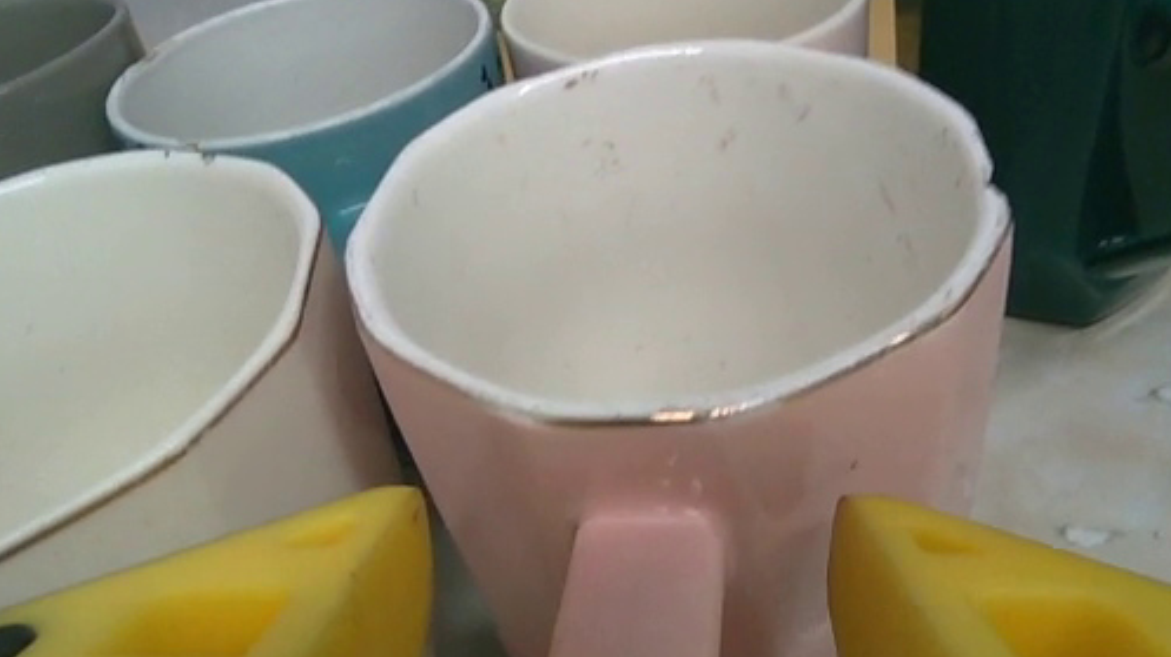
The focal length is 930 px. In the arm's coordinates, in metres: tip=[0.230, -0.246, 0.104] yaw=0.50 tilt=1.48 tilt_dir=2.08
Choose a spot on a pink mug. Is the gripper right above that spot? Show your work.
Pink mug: at (675, 309)
Spot straight below the gripper: (630, 536)
Error right in the image ≈ 0.006 m
Error up in the image ≈ 0.070 m
Image right, in the arm's axes = (cos(yaw), sin(yaw)) = (cos(0.50), sin(0.50)) = (0.878, 0.479)
Image up, in the arm's axes = (-sin(yaw), cos(yaw)) = (-0.479, 0.878)
Move = error right × image right + error up × image up = 0.006 × (0.878, 0.479) + 0.070 × (-0.479, 0.878) = (-0.028, 0.064) m
Goal = tip + move = (0.230, -0.246) + (-0.028, 0.064) = (0.202, -0.182) m
Distance to move = √((-0.028)² + 0.064²) = 0.070 m
Lined up (within 0.02 m)? 0.070 ≥ 0.02, so no
